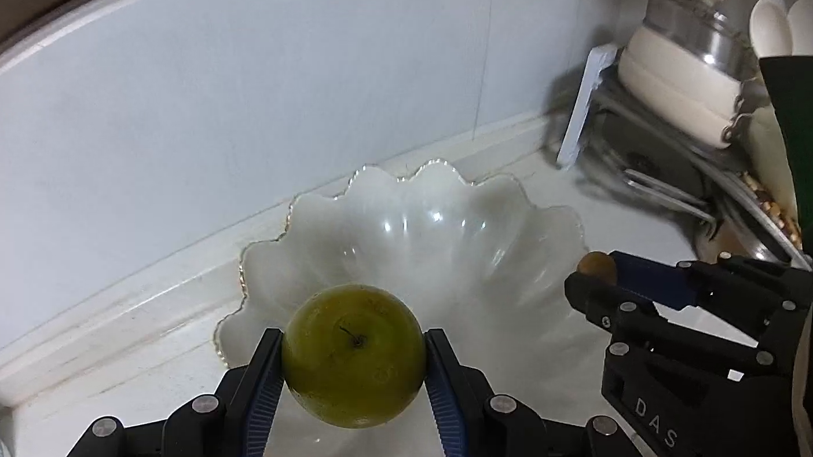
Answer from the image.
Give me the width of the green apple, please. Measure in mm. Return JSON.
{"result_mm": 43}
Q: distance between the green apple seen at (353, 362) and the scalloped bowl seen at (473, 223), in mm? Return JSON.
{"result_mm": 233}
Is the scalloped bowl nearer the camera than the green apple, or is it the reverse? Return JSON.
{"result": "green apple"}
